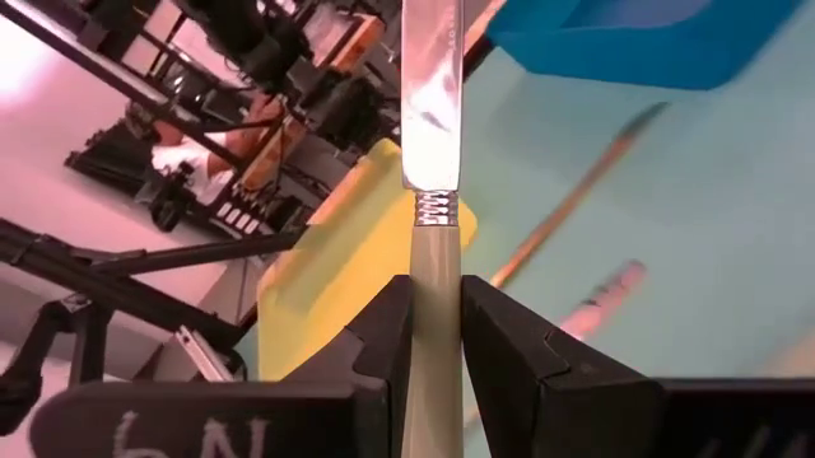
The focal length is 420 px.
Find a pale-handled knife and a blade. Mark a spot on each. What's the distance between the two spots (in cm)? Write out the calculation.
Pale-handled knife: at (431, 129), depth ~ 9.8 cm
Blade: at (431, 40), depth ~ 9.7 cm
Offset in the image plane ~ 2.0 cm
Depth offset = 9.8 - 9.7 = 0.1 cm
Total distance = sqrt(offset in the image plane**2 + depth offset**2) = sqrt(2.0**2 + 0.1**2) = 2.0 cm
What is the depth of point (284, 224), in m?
1.89
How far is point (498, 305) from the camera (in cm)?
8.7
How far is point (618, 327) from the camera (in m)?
0.24
